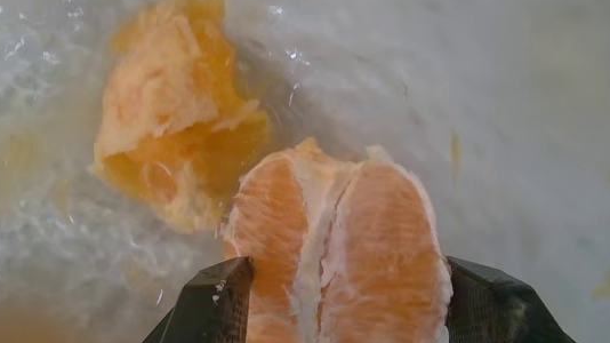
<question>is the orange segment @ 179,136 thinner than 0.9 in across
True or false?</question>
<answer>False</answer>
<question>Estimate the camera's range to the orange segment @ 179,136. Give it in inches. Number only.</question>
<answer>4.0</answer>
